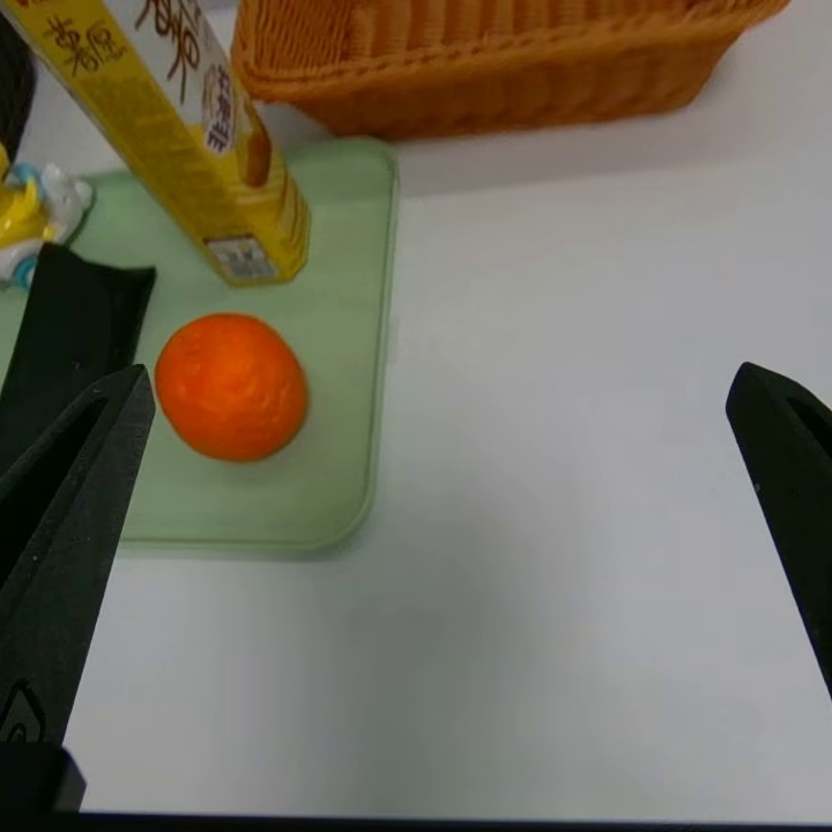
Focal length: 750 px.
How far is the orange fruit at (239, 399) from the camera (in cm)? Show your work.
Physical span: about 7.5 cm
Edge pixels: (189, 324), (274, 452)
Apparent span = sqrt((274 - 189)^2 + (452 - 324)^2) = 154 px
Depth = focal length * physical span / apparent span = 750 * 7.5 / 154 = 36.5 cm
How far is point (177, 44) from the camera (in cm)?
31.8
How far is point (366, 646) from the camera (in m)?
0.36
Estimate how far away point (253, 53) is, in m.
0.42
